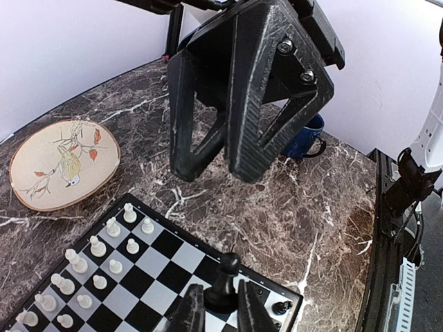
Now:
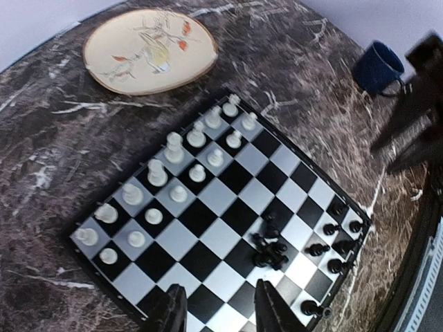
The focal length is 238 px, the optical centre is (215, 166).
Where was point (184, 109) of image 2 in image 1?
[93, 219]
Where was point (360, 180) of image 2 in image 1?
[287, 255]
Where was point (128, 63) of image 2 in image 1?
[46, 178]
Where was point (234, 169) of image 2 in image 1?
[135, 274]
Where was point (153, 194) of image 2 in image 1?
[65, 301]
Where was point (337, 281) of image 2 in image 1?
out of view
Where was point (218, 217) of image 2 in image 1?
[123, 320]
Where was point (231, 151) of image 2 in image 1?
[131, 257]
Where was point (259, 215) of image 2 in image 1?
[163, 315]
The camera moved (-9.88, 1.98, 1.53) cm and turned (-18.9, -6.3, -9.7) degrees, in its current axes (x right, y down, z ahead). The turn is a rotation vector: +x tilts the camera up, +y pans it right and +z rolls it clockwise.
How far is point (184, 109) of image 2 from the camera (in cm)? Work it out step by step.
Same point in image 1: (93, 219)
Lens distortion: too large to triangulate
Depth by eye ≈ 30.6 cm
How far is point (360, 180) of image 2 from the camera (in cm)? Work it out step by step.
Same point in image 1: (287, 255)
Lens distortion: too large to triangulate
Depth by eye ≈ 32.1 cm
